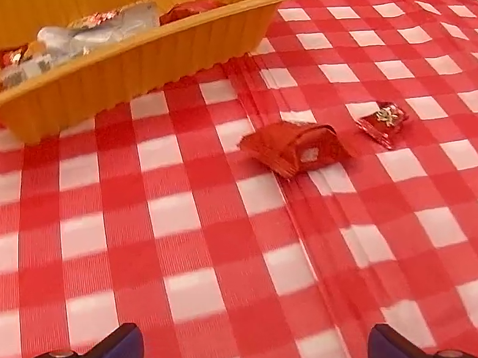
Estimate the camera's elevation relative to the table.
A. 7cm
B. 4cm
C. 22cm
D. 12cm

C.

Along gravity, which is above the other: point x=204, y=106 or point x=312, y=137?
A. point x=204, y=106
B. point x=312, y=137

B.

